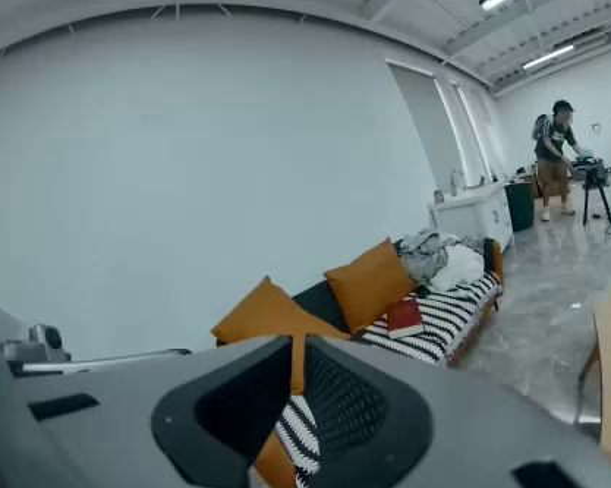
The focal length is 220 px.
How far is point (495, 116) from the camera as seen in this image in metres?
3.639

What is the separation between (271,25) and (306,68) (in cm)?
49.0

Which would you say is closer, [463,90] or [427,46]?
[427,46]

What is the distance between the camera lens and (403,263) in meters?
1.451

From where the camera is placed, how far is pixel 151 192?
0.944m

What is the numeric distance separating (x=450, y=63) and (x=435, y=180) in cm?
239.4

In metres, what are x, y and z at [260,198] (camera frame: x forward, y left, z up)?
(1.197, 0.253, 0.251)

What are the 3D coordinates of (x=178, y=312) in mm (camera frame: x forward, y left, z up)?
(977, 618, -342)

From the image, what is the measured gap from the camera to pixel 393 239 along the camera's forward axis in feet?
5.386

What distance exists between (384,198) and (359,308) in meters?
0.891

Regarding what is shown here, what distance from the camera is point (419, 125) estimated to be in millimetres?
2230

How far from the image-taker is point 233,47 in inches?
45.09

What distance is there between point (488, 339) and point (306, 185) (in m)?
1.510

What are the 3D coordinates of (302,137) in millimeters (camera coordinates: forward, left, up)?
(1338, 19, 692)

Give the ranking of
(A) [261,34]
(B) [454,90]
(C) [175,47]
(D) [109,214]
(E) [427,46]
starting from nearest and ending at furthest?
1. (D) [109,214]
2. (C) [175,47]
3. (A) [261,34]
4. (E) [427,46]
5. (B) [454,90]

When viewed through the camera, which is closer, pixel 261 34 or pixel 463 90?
pixel 261 34

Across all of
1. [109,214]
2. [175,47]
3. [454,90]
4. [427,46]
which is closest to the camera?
[109,214]

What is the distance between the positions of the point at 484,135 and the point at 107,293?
207.41 inches

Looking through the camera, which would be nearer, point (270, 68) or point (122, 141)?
point (122, 141)

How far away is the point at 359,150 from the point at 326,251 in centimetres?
81.8

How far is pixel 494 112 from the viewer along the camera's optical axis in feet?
11.930

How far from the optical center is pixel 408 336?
957 millimetres

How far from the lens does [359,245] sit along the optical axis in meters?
1.485
